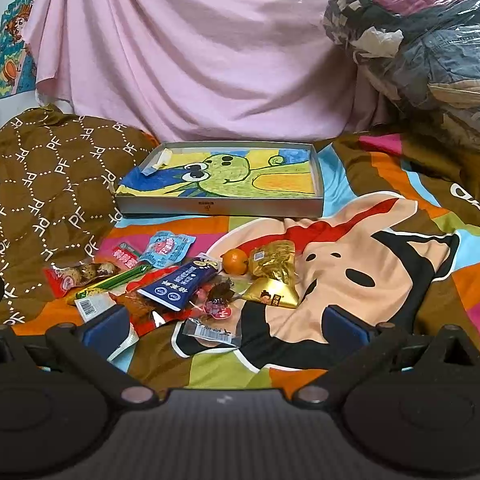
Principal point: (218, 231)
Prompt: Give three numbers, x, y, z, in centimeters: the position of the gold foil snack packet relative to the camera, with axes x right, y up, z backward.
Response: [5.7, -3.6, -37.1]

